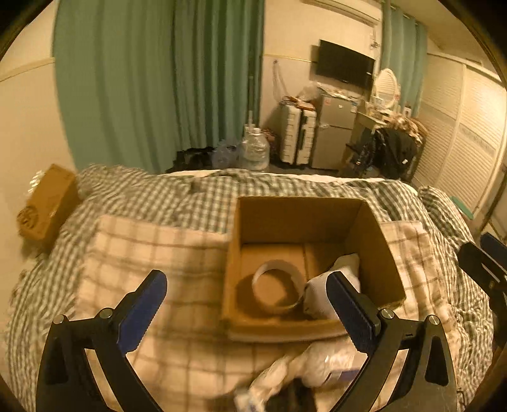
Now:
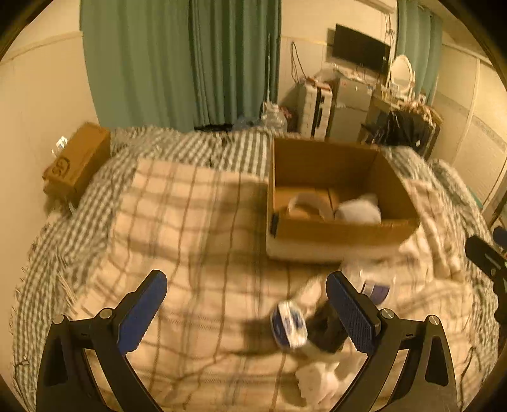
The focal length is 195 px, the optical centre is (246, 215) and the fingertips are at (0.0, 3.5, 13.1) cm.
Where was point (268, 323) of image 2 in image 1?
[231, 399]
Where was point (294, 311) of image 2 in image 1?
[252, 403]
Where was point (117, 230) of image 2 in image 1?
[83, 297]
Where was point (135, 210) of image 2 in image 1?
[98, 277]
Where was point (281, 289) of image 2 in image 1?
[245, 367]
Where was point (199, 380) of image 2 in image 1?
out of view
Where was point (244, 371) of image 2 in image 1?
out of view
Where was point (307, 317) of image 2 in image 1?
[270, 397]
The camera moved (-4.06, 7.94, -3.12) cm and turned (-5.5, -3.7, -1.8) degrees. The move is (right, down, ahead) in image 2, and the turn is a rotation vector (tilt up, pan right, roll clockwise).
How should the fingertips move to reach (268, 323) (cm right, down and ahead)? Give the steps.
Match in image 1: (231, 399)
Lens distortion: too large to triangulate
Depth: about 21.7 cm
Right of the camera: about 2.7 cm
Down from the camera: about 13.5 cm
Offset = (right, down, depth) - fingertips = (2.7, 13.5, 21.7) - (0.0, 3.5, 13.1) = (2.7, 10.0, 8.6) cm
Would closing now pinch that exact spot? no
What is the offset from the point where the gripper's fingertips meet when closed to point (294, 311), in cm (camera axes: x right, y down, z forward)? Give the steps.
Match in image 1: (252, 403)
Lens distortion: too large to triangulate
Depth: about 17.7 cm
Right of the camera: about 4.9 cm
Down from the camera: about 9.7 cm
Offset = (right, down, depth) - fingertips = (4.9, 9.7, 17.7) - (0.0, 3.5, 13.1) = (4.9, 6.2, 4.6) cm
Would closing now pinch that exact spot? no
